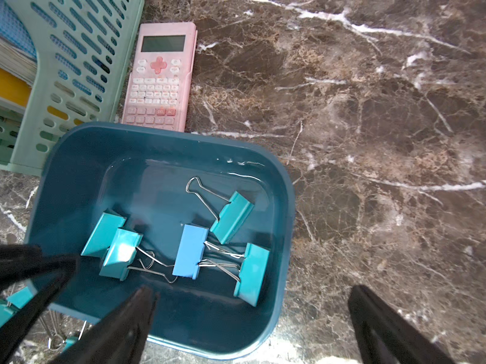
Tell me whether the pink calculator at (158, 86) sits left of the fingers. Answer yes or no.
yes
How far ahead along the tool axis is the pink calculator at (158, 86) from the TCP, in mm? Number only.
213
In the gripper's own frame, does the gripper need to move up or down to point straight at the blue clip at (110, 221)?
down
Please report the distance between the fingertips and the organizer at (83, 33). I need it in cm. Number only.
30.0
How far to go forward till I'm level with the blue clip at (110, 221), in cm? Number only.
13.0
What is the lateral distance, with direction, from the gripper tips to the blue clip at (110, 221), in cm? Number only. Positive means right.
-16.3
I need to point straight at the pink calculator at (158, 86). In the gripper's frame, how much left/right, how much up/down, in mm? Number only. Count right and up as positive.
(-114, 74)
